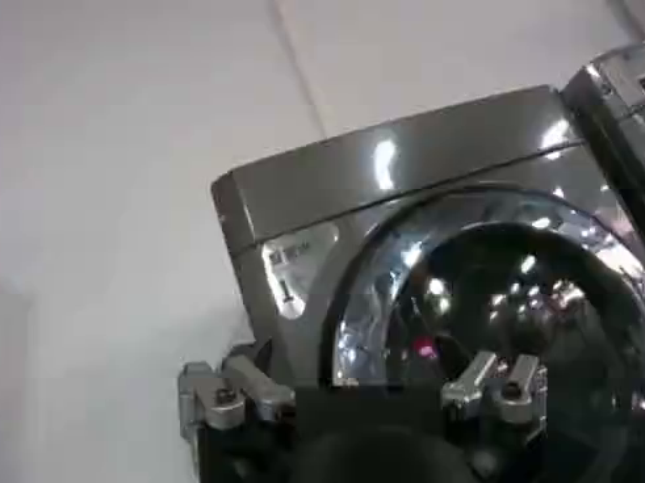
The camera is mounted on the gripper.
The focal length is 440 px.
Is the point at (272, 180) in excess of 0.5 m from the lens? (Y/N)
Y
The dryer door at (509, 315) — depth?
It's about 0.68 m away.
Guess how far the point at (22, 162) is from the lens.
Maybe 1.57 m.
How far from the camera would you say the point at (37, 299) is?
Its depth is about 1.42 m.
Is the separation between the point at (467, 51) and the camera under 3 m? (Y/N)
Y
